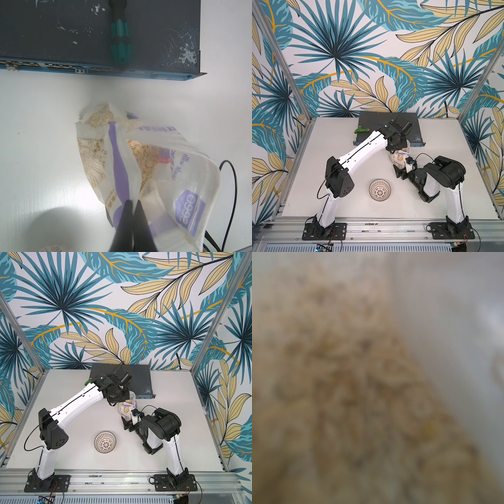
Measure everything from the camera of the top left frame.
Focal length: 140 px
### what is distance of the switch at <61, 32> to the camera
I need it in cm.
20.9 cm

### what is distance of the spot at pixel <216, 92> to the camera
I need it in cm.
33.9 cm

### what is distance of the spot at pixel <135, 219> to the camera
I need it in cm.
7.5 cm

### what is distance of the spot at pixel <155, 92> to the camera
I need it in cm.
29.8 cm

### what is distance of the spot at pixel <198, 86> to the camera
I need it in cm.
32.4 cm

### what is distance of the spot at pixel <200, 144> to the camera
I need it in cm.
33.5 cm

